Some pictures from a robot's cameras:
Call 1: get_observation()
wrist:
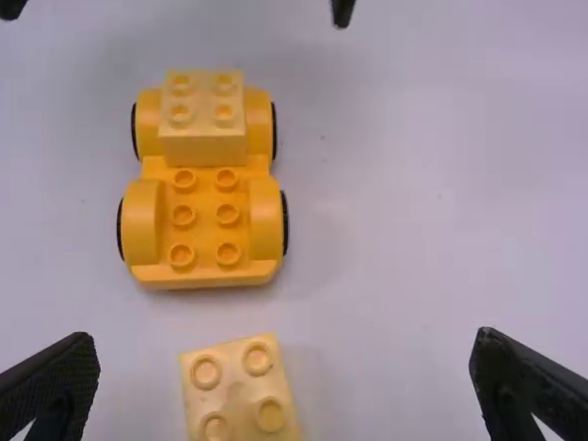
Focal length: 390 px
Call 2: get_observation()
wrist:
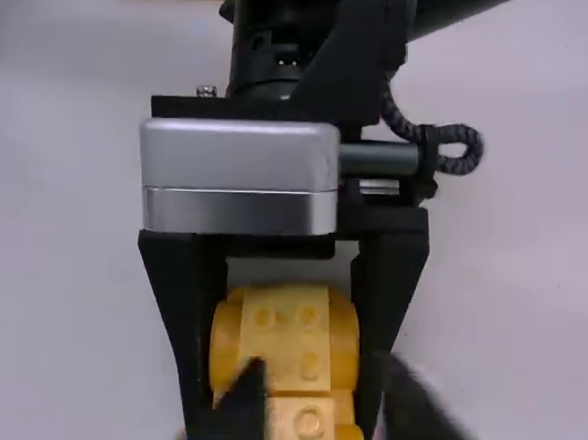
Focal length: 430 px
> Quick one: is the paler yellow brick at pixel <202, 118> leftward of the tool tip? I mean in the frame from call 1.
Yes.
